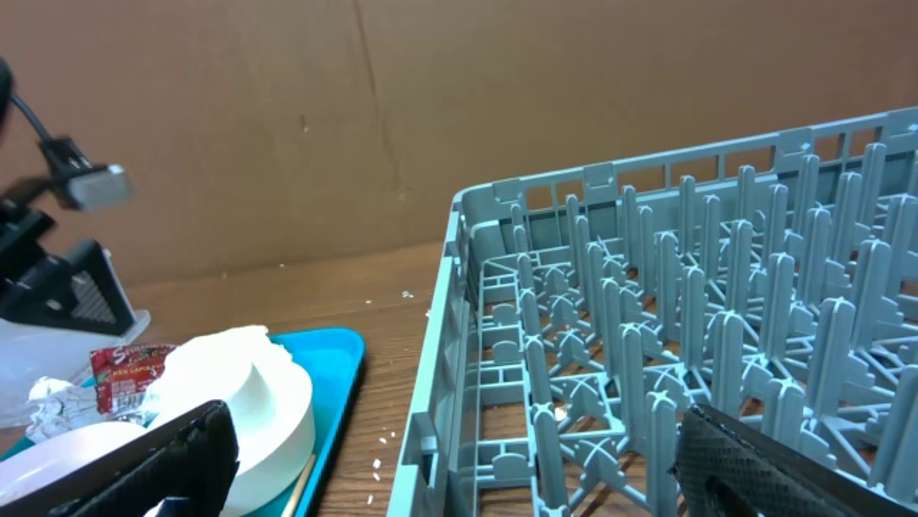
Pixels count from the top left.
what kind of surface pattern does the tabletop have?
brown wood grain

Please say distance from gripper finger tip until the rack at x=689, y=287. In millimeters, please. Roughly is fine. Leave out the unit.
248

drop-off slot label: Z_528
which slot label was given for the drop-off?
Z_528

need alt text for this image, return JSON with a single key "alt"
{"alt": "Empty grey-blue peg rack beside a blue tray of white dishes and wrappers on a wooden table, seen from a robot gripper camera"}

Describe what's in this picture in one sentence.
A grey-blue plastic dish rack with rows of pegs sits on a wooden table next to a blue tray holding white items and crumpled wrappers, with black gripper parts at the edges.

